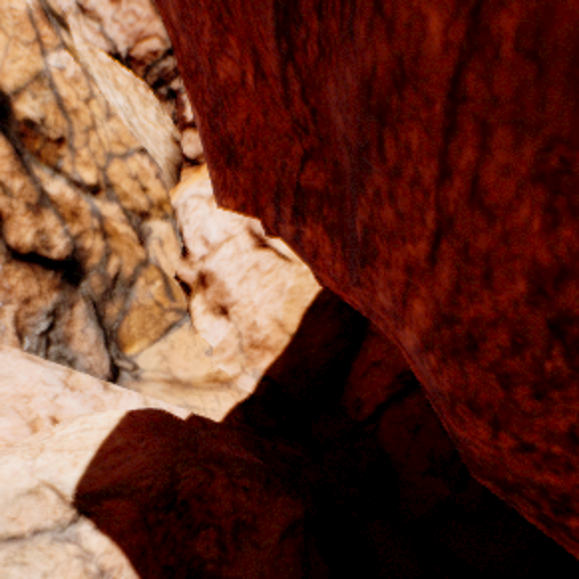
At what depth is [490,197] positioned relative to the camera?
2.07 meters

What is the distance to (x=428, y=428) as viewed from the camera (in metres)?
20.2

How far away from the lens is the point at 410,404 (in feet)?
67.3

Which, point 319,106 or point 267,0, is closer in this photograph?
point 267,0

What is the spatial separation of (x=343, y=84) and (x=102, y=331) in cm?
2041

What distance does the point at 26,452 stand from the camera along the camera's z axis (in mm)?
6621

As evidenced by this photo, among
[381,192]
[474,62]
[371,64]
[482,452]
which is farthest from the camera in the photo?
[482,452]

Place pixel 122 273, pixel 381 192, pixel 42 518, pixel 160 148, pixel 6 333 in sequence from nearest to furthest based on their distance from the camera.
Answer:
pixel 381 192 → pixel 42 518 → pixel 6 333 → pixel 122 273 → pixel 160 148

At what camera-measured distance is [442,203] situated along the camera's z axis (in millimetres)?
2288

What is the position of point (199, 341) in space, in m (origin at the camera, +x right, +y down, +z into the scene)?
(-3.39, 2.01, 23.18)

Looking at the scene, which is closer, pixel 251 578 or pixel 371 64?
pixel 371 64

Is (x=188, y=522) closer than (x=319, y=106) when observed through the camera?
No

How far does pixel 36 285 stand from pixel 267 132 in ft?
57.2

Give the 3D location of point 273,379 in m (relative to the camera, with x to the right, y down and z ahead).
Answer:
(-0.65, 3.28, 22.37)

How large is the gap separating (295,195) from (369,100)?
176 centimetres

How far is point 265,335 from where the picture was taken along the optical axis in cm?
2268

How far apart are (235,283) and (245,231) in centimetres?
194

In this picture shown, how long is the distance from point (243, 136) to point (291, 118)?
71 cm

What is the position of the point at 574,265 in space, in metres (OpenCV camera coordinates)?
(0.77, -0.05, 1.89)

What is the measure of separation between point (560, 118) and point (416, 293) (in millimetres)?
983

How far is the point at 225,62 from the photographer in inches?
149

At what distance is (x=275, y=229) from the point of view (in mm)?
4746

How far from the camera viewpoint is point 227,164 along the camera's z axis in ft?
15.8
